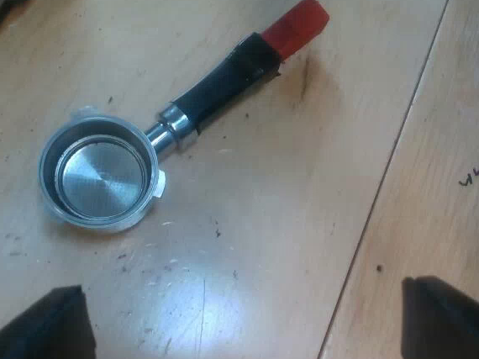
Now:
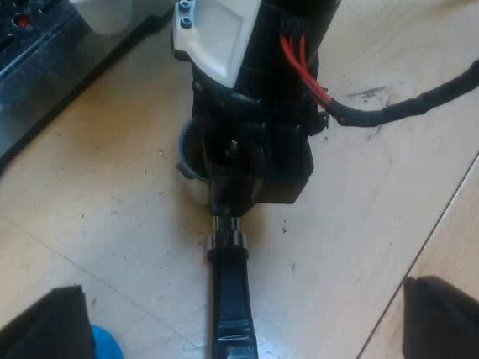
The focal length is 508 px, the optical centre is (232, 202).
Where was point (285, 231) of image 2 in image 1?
[219, 235]
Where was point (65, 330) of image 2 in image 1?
on the gripper
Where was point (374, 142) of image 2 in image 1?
[300, 110]
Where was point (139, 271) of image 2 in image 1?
hidden
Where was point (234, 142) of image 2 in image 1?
moved
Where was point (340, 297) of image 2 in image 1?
[290, 296]
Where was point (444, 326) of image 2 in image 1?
on the gripper
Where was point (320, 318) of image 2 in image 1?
[272, 324]
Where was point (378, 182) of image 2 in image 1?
[311, 156]
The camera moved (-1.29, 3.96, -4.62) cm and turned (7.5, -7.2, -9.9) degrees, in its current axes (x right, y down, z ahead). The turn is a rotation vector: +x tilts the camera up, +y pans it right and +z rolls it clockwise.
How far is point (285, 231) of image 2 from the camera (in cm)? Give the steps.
In image 1: (219, 235)
Lens distortion: small
With the camera's turn undone = (219, 235) rotated by (-7.5, 7.2, 9.9) degrees = (272, 306)
Parallax in y = 306 − 231 = 75 px
Pixels from centre = 306 − 202 = 104 px
Depth = (focal length × move down − pixels from centre × move ahead) / parallax = (508 × 3.96 − 104 × (-4.62)) / 75 = (2011.68 − (-480.48)) / 75 = 2492.16 / 75 = 33.2 cm
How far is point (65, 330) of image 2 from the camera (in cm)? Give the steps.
In image 1: it moves with the camera, so can't triangulate
Depth by eye ≈ 10.3 cm
